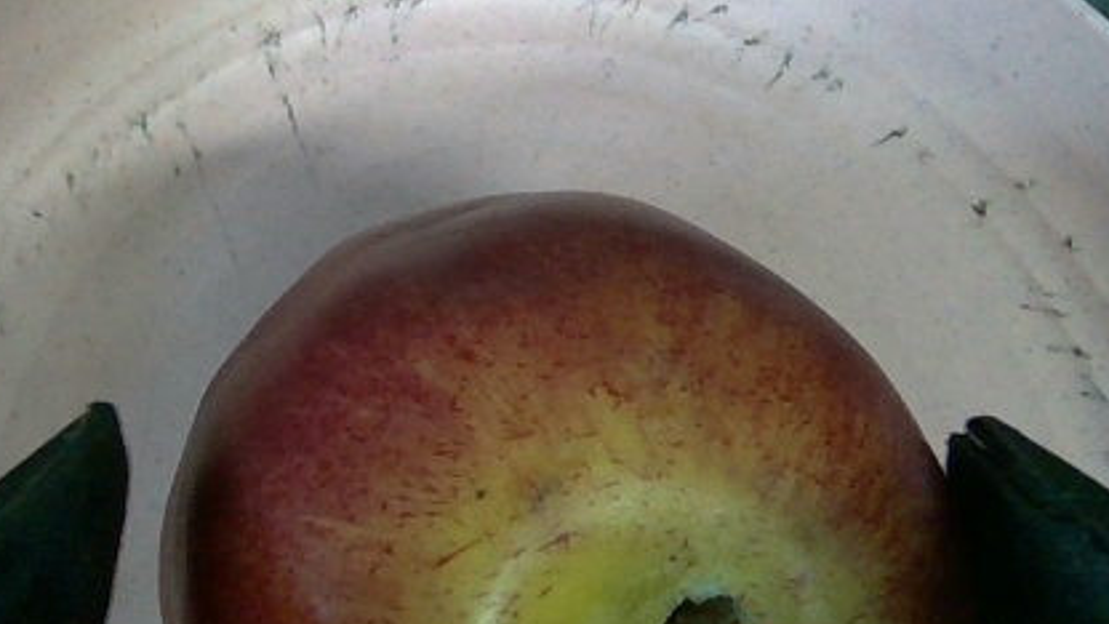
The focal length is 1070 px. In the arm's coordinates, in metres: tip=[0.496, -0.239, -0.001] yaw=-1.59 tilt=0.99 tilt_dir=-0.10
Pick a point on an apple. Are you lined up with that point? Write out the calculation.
Apple: pixel (558, 545)
Where the gripper would land if lowered vertically: (523, 450)
Offset right in the picture ≈ -0.002 m
Offset up in the picture ≈ -0.012 m
Picture right, in the arm's axes = (cos(yaw), sin(yaw)) = (cos(-1.59), sin(-1.59)) = (-0.019, -1.000)
Picture up, in the arm's axes = (-sin(yaw), cos(yaw)) = (1.000, -0.019)
Move = offset right * picture right + offset up * picture up = -0.002 * (-0.019, -1.000) + (-0.012) * (1.000, -0.019) = (-0.012, 0.002) m
New position = tip + move = (0.496, -0.239) + (-0.012, 0.002) = (0.484, -0.237) m
Distance to move = sqrt((-0.012)^2 + 0.002^2) = 0.012 m
Lined up (within 0.02 m)? 0.012 < 0.02, so yes
